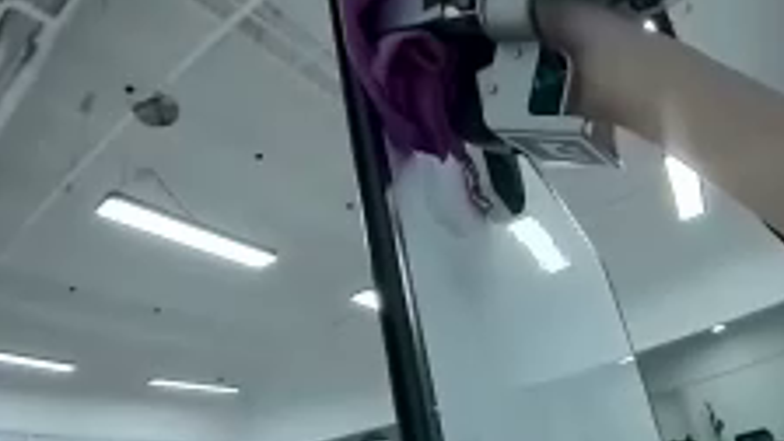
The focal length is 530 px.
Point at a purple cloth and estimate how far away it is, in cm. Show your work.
Pixel: (407, 75)
Opposite edges: (357, 80), (440, 42)
Size in the image = sqrt((440 - 357)^2 + (80 - 42)^2) = 91 px
Physical size: about 5.6 cm
Distance = focal length * physical size / size in the image = 530 * 5.6 / 91 = 32.6 cm
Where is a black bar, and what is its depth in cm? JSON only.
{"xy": [376, 187], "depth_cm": 28.9}
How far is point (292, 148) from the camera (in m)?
3.563
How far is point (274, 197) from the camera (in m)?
4.032
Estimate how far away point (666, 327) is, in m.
4.790
